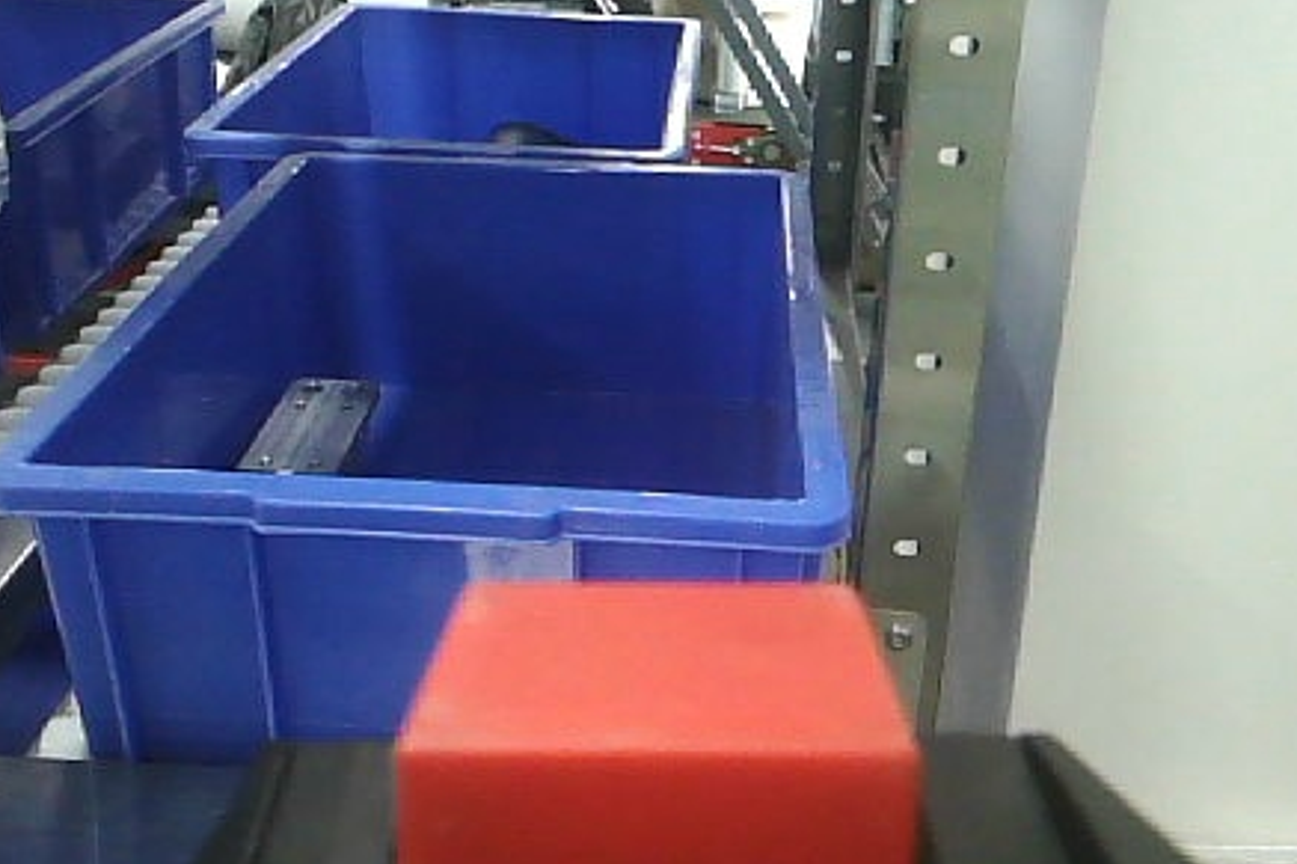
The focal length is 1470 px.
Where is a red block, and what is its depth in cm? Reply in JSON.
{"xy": [657, 779], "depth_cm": 8.4}
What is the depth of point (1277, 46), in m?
0.73
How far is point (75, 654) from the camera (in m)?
0.62
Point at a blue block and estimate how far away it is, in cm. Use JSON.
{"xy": [589, 339], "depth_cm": 102.2}
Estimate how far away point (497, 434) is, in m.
0.98
